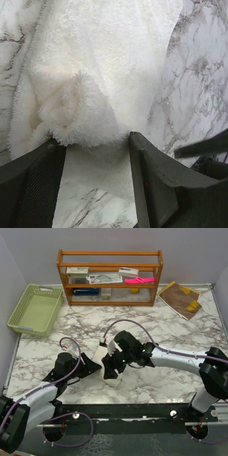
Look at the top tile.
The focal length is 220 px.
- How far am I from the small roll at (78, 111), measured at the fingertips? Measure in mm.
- Approximately 31 mm.
